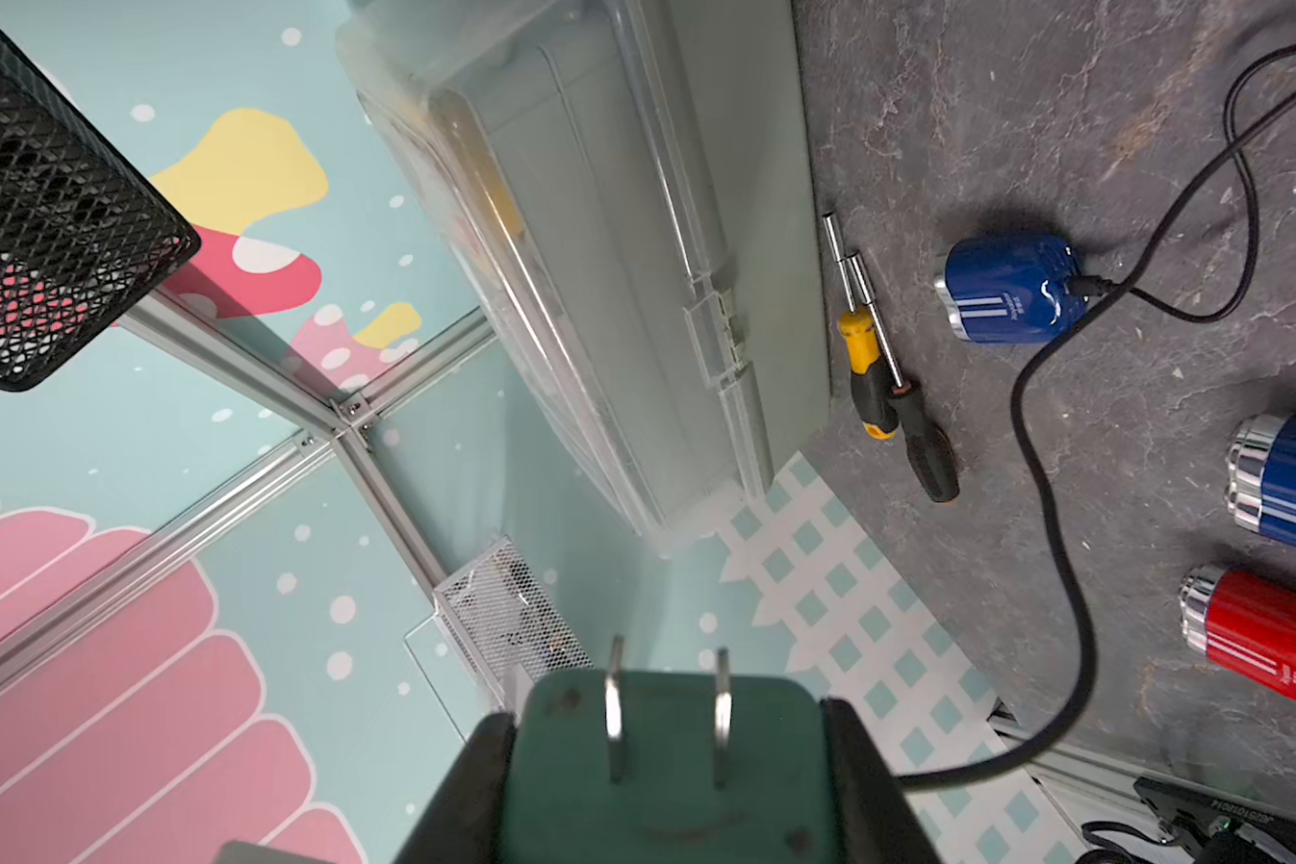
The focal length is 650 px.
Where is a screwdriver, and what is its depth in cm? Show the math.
Position in the image: (856, 324)
Edges: (844, 252), (881, 440)
Apparent span = sqrt((881 - 844)^2 + (440 - 252)^2) = 192 px
Actual span: about 14.4 cm
Distance = focal length * actual span / apparent span = 650 * 14.4 / 192 = 48.8 cm
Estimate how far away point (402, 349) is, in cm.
79.7
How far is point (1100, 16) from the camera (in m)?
0.249
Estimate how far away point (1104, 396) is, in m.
0.351
